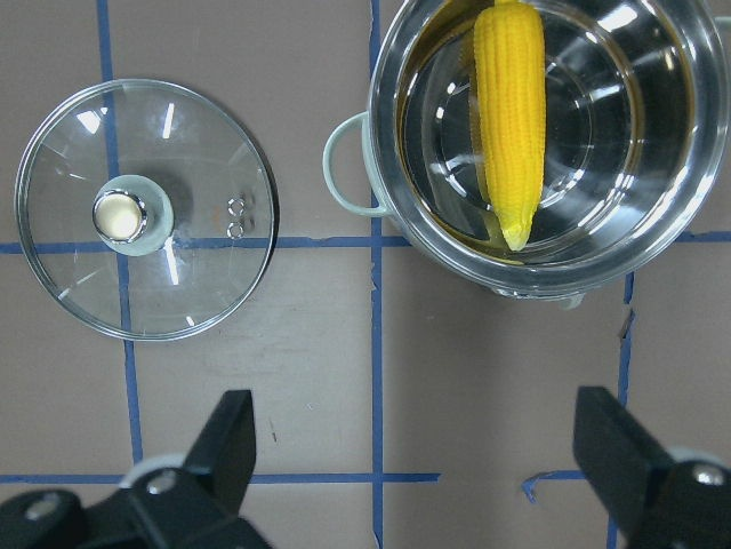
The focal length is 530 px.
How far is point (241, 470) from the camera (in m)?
0.132
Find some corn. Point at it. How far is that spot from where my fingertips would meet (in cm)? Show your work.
Where the fingertips would meet: pixel (413, 402), depth ≈ 15.9 cm
Corn: pixel (511, 114), depth ≈ 39.7 cm
Ahead = object depth − fingertip depth = 39.7 − 15.9 = 23.8 cm
Right of the fingertips ≈ 9.0 cm
Down from the fingertips ≈ -15.6 cm
Total distance = √(ahead² + right² + down²) = √(23.8² + 9.0² + (-15.6)²) = 29.8 cm
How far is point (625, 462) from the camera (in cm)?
11.5
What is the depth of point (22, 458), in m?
0.531
